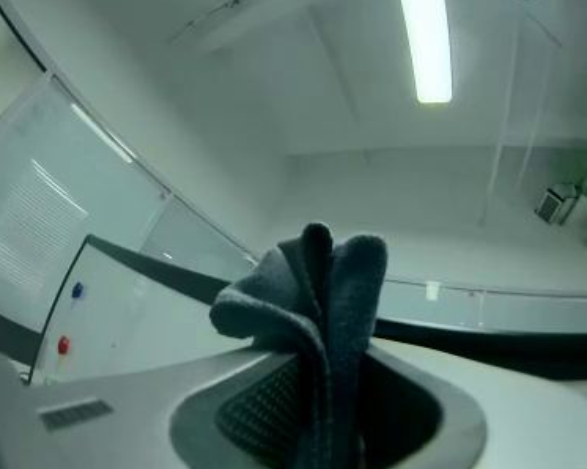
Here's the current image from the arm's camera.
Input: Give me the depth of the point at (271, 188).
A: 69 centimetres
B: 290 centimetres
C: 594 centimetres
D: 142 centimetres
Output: B
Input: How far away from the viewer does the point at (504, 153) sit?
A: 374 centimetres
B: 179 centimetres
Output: B
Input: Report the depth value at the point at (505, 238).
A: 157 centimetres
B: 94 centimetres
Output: A
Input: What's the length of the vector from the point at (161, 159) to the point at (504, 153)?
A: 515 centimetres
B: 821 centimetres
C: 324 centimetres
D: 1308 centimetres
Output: C
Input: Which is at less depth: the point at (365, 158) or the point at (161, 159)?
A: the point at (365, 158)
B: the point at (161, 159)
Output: B
